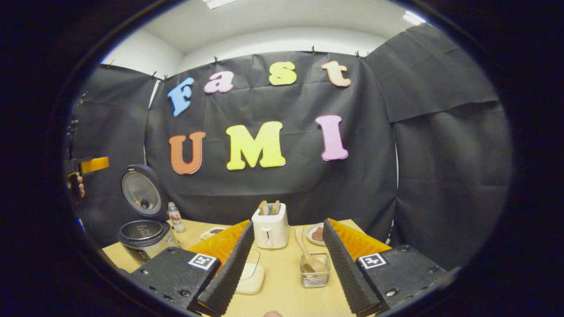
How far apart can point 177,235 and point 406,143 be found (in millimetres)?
1448

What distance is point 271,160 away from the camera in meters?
0.886

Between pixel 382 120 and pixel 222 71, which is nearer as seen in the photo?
pixel 382 120

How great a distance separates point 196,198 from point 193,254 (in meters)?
0.943

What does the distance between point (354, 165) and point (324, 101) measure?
493 mm

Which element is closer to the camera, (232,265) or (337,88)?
(232,265)

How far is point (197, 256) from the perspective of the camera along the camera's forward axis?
0.062 m

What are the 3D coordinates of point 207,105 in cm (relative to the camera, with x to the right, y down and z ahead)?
(-52.2, -42.7, 90.6)

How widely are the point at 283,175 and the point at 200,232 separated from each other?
2.018 feet

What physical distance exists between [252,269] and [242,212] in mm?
530

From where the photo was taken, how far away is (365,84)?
853 mm

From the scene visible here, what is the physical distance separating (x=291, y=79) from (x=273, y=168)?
0.710 m

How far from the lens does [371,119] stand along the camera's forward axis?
0.831 metres

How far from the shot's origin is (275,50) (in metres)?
1.000

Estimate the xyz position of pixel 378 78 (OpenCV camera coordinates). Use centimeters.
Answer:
(72.9, -70.5, 81.6)

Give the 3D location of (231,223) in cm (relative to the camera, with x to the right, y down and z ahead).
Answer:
(-33.0, 47.1, 84.6)

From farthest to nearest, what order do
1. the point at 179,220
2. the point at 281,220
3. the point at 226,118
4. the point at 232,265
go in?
1. the point at 226,118
2. the point at 179,220
3. the point at 281,220
4. the point at 232,265

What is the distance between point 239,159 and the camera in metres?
0.893

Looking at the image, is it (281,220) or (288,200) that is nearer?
(281,220)

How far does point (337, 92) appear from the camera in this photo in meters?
0.884

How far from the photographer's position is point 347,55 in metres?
0.910

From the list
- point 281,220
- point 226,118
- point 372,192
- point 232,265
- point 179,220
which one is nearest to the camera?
point 232,265

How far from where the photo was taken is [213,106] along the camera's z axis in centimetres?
91.3
